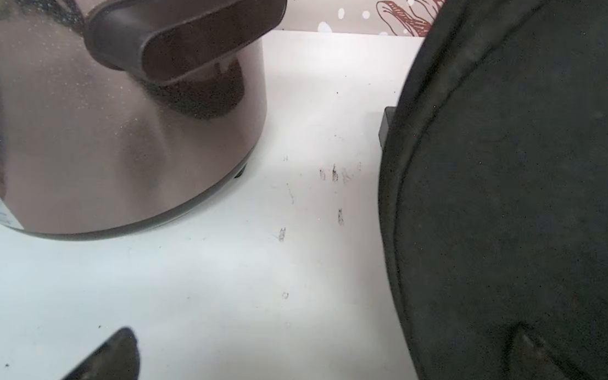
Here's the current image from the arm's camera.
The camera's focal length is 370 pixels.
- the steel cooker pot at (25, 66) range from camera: 13.5 cm
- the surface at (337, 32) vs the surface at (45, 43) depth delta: 32.2 cm
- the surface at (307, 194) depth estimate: 26.5 cm
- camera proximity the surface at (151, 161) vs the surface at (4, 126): the surface at (4, 126)
